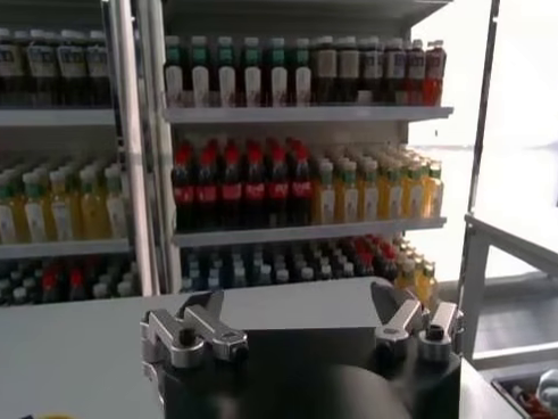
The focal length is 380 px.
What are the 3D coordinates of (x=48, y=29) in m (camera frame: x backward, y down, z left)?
(-1.244, -0.585, 0.750)

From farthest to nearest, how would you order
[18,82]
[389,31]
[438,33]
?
[438,33]
[389,31]
[18,82]

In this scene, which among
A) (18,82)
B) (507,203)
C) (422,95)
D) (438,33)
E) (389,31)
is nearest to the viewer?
(18,82)

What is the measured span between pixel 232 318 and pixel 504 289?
2252 mm

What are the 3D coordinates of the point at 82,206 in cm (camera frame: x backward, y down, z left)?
(-107.8, -0.8, 55.6)

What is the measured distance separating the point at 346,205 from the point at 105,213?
710mm

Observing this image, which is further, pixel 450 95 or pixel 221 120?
pixel 450 95

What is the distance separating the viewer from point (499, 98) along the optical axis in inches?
72.85

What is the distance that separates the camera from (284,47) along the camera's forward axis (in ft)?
3.567

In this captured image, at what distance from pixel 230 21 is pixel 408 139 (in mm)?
818

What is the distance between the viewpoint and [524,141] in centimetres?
194.5

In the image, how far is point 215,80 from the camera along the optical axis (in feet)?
3.569

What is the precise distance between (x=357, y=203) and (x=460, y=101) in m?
0.985

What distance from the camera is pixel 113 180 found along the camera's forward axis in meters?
1.070

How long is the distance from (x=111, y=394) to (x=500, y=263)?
2.398m

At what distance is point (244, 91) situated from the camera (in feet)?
3.643

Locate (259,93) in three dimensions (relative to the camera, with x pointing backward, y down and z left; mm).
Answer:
(-1096, -333, 55)

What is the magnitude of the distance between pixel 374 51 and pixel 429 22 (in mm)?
733

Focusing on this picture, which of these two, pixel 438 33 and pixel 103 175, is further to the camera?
pixel 438 33

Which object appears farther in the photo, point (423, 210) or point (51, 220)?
point (423, 210)

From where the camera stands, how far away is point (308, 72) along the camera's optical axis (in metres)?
1.093

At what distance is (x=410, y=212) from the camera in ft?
3.977

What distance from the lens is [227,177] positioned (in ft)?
3.643
